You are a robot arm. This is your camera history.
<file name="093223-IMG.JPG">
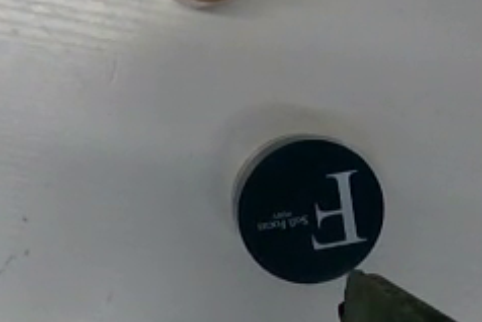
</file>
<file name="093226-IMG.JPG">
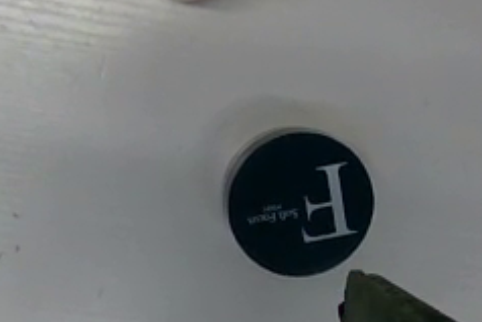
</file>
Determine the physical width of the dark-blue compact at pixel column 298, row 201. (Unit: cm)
around 6.4 centimetres
